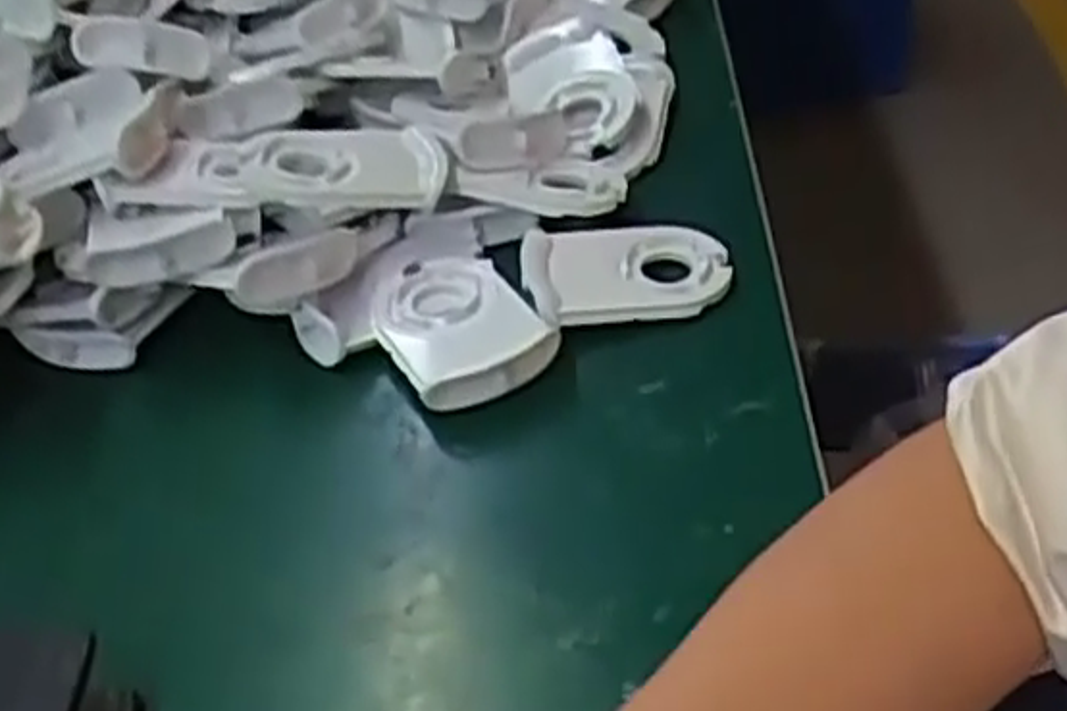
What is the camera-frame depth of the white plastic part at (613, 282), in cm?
54.6
